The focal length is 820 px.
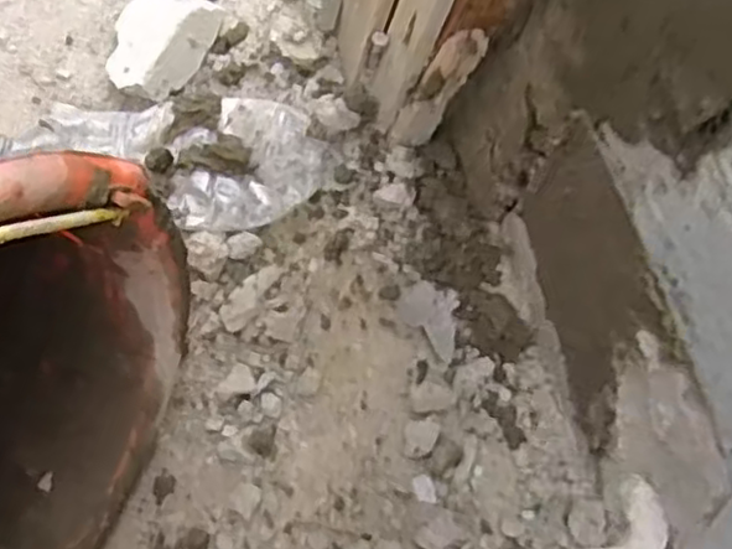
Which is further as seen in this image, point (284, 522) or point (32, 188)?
point (284, 522)

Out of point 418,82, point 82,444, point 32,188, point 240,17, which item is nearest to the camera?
point 32,188

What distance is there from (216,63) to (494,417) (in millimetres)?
304

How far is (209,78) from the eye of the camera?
1.917 feet

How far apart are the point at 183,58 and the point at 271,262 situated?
15.7 cm

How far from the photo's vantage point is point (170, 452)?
1.671ft

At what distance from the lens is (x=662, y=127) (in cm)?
40.0

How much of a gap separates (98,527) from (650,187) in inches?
13.39

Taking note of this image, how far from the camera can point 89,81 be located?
56.9 cm

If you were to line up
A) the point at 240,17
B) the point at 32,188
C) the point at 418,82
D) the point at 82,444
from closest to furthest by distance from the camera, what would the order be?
1. the point at 32,188
2. the point at 82,444
3. the point at 418,82
4. the point at 240,17

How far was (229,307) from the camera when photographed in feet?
1.74

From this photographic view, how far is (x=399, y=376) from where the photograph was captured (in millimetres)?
552

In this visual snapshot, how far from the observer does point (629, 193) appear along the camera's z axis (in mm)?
431

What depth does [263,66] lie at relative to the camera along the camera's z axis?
59.1cm

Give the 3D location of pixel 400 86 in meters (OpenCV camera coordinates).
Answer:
(0.016, -0.117, 0.532)

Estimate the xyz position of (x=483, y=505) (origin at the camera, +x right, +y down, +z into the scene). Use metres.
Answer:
(0.065, 0.142, 0.543)

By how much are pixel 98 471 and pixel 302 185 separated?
225 millimetres

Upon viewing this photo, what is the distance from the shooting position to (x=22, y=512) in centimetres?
45.4

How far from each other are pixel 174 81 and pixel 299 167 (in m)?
0.11

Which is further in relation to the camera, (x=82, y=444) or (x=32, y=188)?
(x=82, y=444)

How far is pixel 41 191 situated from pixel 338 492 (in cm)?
30.3

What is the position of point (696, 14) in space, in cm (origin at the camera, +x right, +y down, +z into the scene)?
(12.1, -10.1, 36.1)

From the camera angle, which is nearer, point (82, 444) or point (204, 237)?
point (82, 444)
